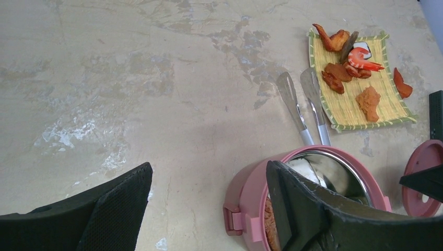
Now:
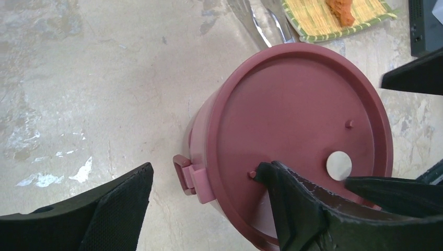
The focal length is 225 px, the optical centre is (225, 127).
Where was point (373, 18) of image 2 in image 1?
[396, 118]
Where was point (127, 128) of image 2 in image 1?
[185, 169]
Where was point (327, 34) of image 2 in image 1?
[354, 125]
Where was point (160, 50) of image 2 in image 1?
[222, 115]
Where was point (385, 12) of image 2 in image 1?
[407, 116]
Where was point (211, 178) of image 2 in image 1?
[262, 223]
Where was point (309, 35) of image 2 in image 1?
[339, 124]
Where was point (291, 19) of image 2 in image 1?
[326, 109]
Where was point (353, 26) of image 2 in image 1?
[377, 122]
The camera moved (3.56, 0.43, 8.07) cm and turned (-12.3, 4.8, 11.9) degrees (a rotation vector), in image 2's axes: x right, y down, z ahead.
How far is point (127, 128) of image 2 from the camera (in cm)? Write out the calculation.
In image 1: (185, 169)
Lens distortion: small
Corrected for the turn = (185, 169) rotated by (12.3, -4.8, -11.9) degrees = (171, 130)
Parallax in x = 171 - 127 = 44 px
Pixels from centre = 171 - 225 = -54 px
Depth = (focal length × move right - pixels from centre × move ahead) / parallax = (225 × 3.56 - (-54) × 8.07) / 44 = (801 - (-435.78)) / 44 = 1236.78 / 44 = 28.1 cm
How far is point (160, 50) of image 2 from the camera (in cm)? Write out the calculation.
In image 1: (222, 115)
Lens distortion: small
Corrected for the turn = (222, 115) rotated by (12.3, -4.8, -11.9) degrees = (195, 68)
Parallax in x = 195 - 160 = 35 px
Pixels from centre = 195 - 225 = -30 px
Depth = (focal length × move right - pixels from centre × move ahead) / parallax = (225 × 3.56 - (-30) × 8.07) / 35 = (801 - (-242.1)) / 35 = 1043.1 / 35 = 29.8 cm
